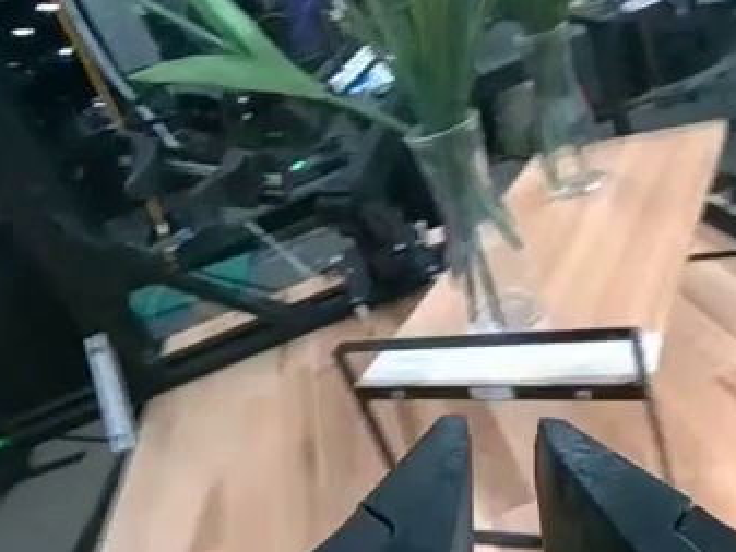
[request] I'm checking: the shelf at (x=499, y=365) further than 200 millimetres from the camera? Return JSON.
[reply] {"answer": true}
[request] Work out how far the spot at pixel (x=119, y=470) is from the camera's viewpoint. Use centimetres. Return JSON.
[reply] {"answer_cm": 81.9}
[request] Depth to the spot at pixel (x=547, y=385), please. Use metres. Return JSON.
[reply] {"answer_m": 0.397}
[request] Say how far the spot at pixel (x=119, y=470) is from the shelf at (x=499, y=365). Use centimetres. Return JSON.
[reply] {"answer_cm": 55.7}
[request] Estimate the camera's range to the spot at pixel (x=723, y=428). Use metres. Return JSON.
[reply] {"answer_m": 0.501}
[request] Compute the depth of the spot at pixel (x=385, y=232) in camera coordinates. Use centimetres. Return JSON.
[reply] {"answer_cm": 92.0}
